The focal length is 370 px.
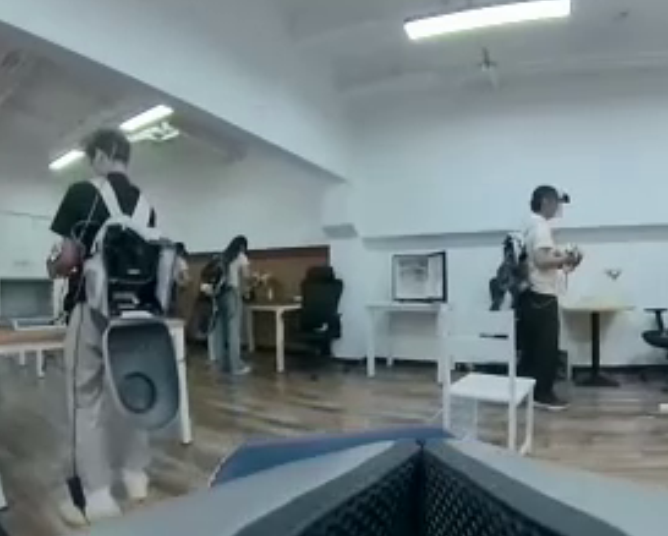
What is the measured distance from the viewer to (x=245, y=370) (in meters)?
3.858

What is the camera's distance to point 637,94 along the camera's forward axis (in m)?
2.493

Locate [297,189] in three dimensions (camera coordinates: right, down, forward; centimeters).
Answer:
(-45.1, -93.3, 439.8)

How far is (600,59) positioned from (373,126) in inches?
94.61

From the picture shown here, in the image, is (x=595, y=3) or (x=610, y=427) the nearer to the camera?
(x=610, y=427)

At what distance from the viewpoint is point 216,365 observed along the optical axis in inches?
162.94

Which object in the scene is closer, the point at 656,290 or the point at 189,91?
the point at 189,91

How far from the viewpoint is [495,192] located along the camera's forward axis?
326.0 centimetres

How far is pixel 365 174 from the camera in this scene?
3.920 meters

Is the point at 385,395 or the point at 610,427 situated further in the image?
the point at 385,395

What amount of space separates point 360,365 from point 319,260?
1.283 meters

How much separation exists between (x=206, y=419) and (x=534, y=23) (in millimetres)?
4054

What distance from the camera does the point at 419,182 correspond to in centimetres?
363.4

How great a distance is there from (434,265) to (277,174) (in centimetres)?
237.8

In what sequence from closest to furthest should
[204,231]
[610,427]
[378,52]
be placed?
[610,427] < [378,52] < [204,231]

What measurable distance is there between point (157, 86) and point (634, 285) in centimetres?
396.5

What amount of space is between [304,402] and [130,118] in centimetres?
348.0

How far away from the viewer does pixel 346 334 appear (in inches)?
159.32

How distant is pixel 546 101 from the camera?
295.5 cm

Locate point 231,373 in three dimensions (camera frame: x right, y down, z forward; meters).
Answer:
(-1.082, 1.084, 3.788)

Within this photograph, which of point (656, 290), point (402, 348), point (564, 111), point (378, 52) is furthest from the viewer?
point (402, 348)

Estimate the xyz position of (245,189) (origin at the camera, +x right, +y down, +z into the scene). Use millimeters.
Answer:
(-1157, -1007, 4771)

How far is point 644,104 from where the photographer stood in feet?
8.093
